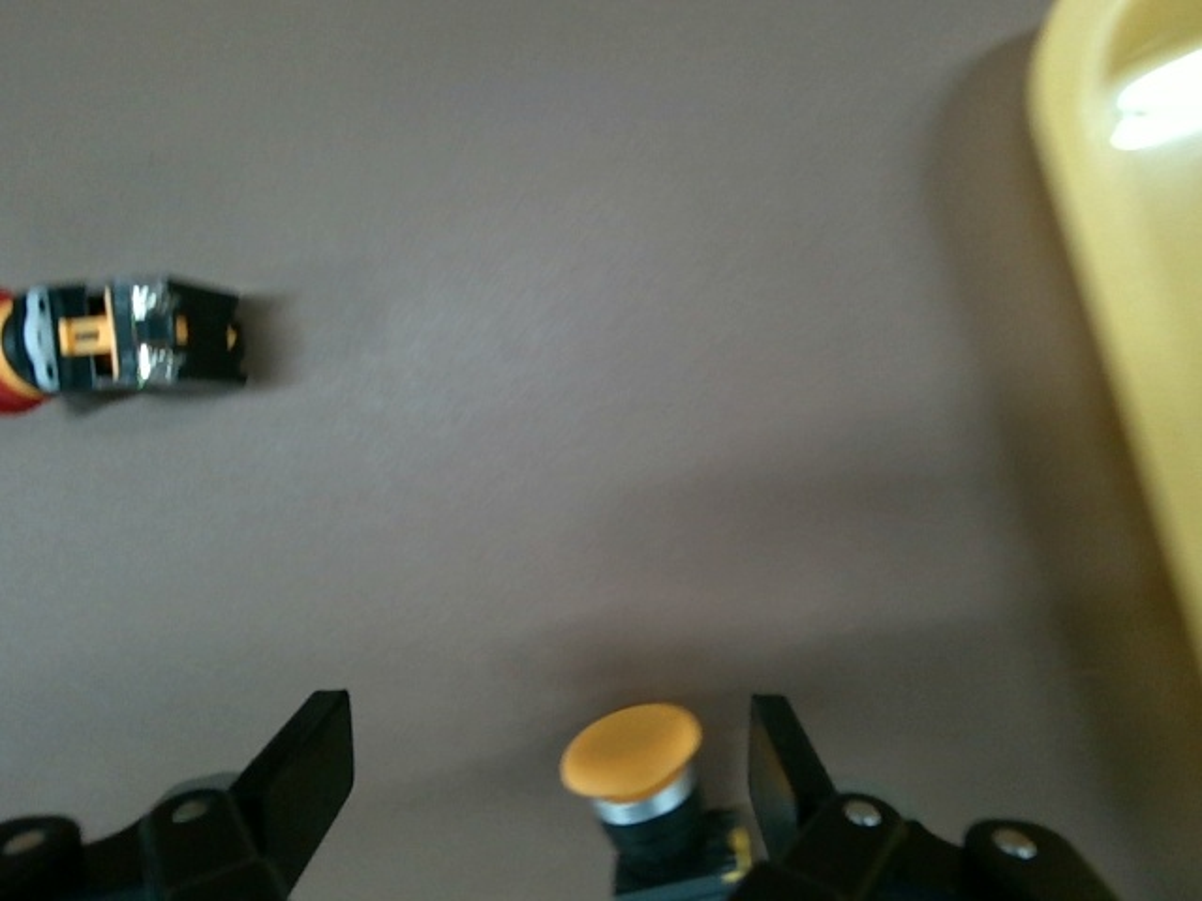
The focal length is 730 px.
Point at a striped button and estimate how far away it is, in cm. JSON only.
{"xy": [113, 338], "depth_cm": 19.5}
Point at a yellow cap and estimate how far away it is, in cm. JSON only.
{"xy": [633, 751], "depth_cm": 19.8}
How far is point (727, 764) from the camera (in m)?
0.22
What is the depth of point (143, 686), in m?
0.24
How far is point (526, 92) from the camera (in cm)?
21.2
